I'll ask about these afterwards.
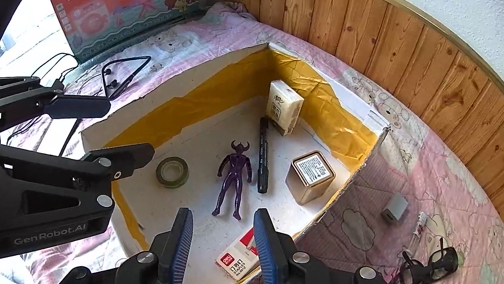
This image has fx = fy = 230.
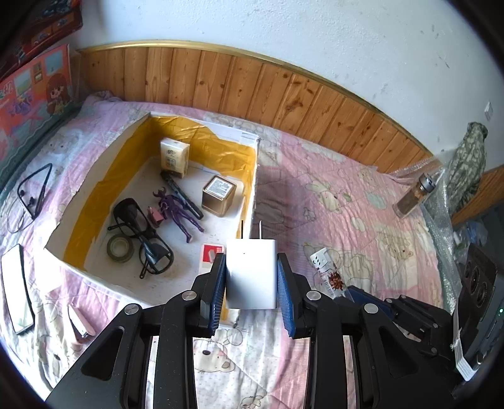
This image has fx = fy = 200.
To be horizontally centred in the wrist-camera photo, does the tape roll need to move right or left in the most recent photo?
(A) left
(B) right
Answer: B
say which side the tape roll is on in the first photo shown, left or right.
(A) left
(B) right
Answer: A
